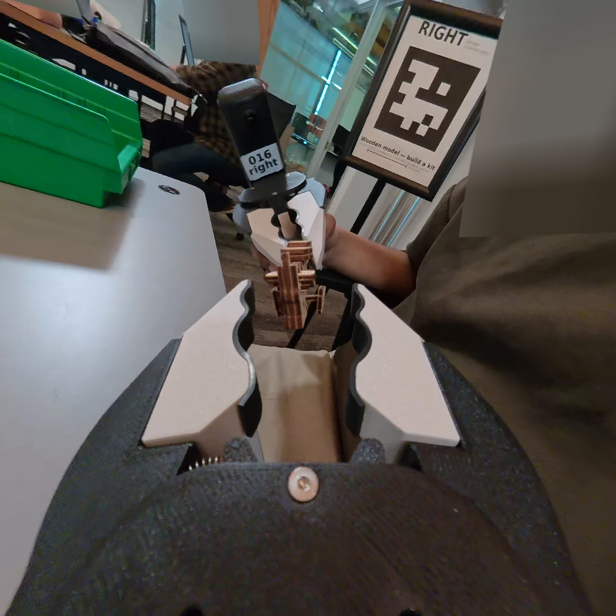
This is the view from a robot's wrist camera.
how far away is the grey table at pixel (100, 316) from the camera in this shot
The z-distance from the camera to the grey table at pixel (100, 316) is 7.8 inches.
Estimate the distance from the camera to the layered brown wooden model assembly at pixel (295, 286).
Looking through the camera, the layered brown wooden model assembly at pixel (295, 286) is about 5.0 inches away.
In this picture, how far from the camera is pixel (610, 445)?
The distance between the lens and pixel (610, 445) is 5.4 inches.
From where this photo was taken, how far away is pixel (397, 294)?
Pixel (397, 294) has a depth from the camera of 16.5 inches.
Work out how far pixel (407, 207) is from the camera's viewpoint.
Pixel (407, 207) has a depth from the camera of 108.1 inches.
Estimate depth: pixel (405, 451).
Pixel (405, 451) sits 2.5 inches from the camera.
Give me the depth of pixel (220, 193).
The distance from the camera to pixel (220, 193) is 76.4 inches.
Where along the depth axis is pixel (344, 288), counting from the camera?
Relative to the camera, pixel (344, 288) sits at a depth of 15.6 inches.
